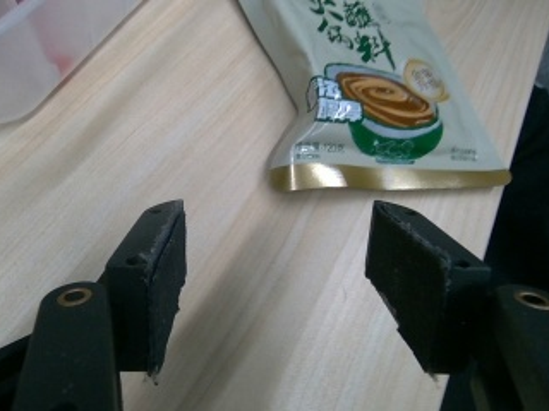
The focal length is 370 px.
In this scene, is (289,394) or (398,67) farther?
(398,67)

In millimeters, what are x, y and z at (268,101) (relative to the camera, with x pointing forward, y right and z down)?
(183, -3, -51)

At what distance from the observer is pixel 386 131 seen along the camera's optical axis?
170 millimetres

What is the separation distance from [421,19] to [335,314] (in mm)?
189

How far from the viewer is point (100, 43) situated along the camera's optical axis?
0.170 metres

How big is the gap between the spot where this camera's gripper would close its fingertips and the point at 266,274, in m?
0.043

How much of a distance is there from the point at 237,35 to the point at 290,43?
0.122 feet

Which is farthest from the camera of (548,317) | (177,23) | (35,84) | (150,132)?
(177,23)

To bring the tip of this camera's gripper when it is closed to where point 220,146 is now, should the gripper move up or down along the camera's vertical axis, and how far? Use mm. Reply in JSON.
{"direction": "up", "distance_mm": 34}

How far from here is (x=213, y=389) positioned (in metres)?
0.130

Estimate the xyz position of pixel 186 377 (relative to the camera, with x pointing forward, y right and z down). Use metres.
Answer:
(0.129, -0.031, 0.061)

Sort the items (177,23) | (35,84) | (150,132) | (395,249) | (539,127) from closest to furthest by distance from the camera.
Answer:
(395,249) < (35,84) < (150,132) < (177,23) < (539,127)

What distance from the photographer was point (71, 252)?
0.134m

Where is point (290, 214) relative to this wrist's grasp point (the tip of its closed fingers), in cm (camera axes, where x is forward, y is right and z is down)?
(5.0, 0.6, -0.3)

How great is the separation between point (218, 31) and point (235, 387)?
168 mm

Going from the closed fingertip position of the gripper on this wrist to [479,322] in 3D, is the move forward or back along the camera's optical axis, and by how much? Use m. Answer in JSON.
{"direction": "back", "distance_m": 0.040}

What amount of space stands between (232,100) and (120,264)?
12.6 centimetres

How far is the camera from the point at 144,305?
6.9 cm

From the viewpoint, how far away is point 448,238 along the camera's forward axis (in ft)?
0.274

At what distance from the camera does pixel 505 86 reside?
0.232m

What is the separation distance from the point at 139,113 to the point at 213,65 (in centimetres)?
4.6

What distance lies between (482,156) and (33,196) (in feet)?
0.685

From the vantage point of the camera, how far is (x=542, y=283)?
237 millimetres

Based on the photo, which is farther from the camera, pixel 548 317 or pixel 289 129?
pixel 289 129

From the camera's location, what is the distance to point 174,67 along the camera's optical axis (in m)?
0.177

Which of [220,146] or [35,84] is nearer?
[35,84]

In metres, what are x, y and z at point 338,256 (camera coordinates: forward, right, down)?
(0.162, 0.027, 0.022)
